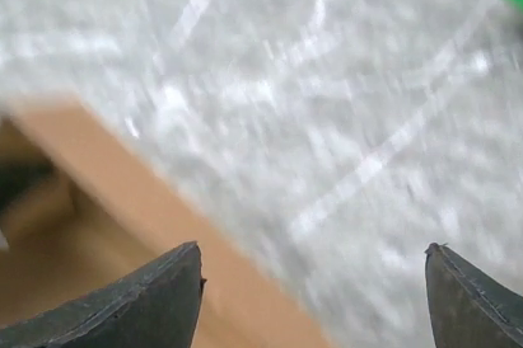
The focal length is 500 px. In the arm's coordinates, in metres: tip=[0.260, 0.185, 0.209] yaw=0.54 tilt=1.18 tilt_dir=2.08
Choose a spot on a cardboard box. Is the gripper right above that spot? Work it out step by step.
Cardboard box: pixel (260, 335)
Going straight down, the gripper lands at: (300, 310)
Offset right in the image ≈ -0.020 m
Offset up in the image ≈ -0.020 m
Image right, in the arm's axes = (cos(yaw), sin(yaw)) = (cos(0.54), sin(0.54)) = (0.858, 0.514)
Image up, in the arm's axes = (-sin(yaw), cos(yaw)) = (-0.514, 0.858)
Move = offset right · image right + offset up · image up = -0.020 · (0.858, 0.514) + (-0.020) · (-0.514, 0.858) = (-0.007, -0.027) m
Target = tip + move = (0.260, 0.185) + (-0.007, -0.027) = (0.253, 0.158) m
Distance to move = √((-0.007)² + (-0.027)²) = 0.028 m
Lined up (within 0.02 m)? 0.028 ≥ 0.02, so no
